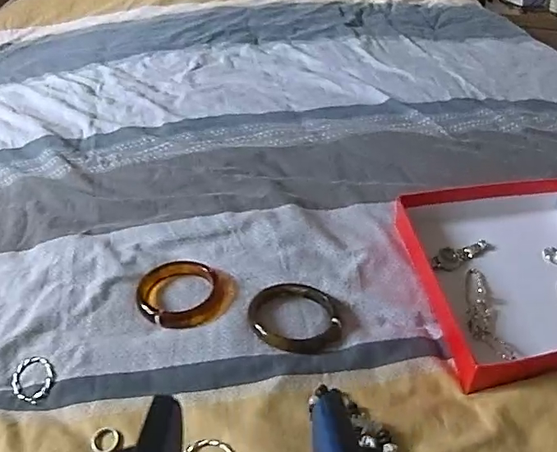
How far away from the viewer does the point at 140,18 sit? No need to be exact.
120 centimetres
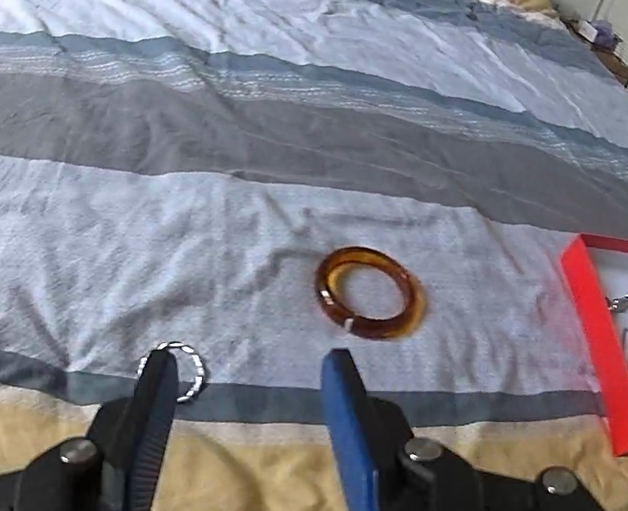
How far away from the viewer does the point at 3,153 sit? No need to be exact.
34 centimetres
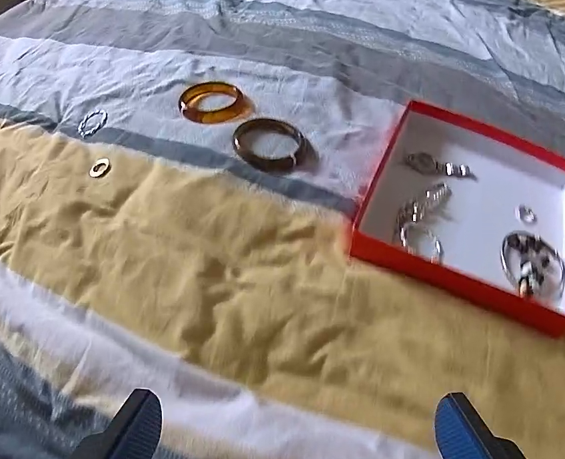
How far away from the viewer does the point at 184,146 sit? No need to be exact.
41 centimetres
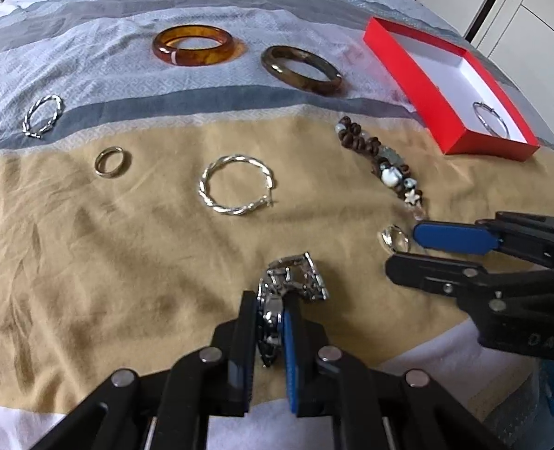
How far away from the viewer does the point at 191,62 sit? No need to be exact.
20 centimetres
